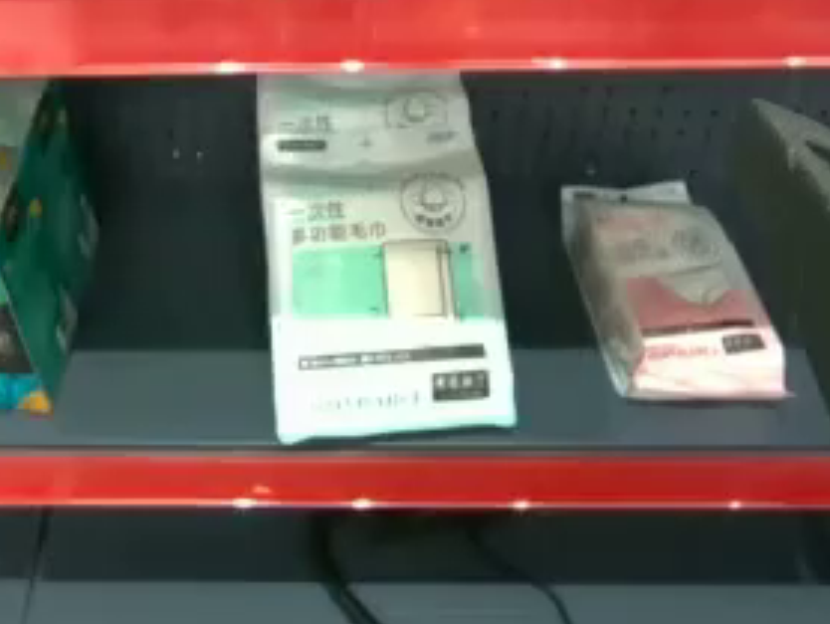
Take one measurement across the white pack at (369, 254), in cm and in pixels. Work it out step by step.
Real size ≈ 17.0 cm
Edge pixels: (269, 260), (492, 247)
Size in the image = √((492 − 269)² + (260 − 247)²) = 223 px
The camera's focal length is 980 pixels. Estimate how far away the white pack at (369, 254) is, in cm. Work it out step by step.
Distance from the camera = focal length × real size / size in the image = 980 × 17.0 / 223 = 74.7 cm
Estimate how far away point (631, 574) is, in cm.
104.0
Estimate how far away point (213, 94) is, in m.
0.866
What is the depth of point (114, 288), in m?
0.862
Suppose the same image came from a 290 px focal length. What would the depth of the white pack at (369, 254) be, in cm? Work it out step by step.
Distance from the camera = focal length × real size / size in the image = 290 × 17.0 / 223 = 22.1 cm
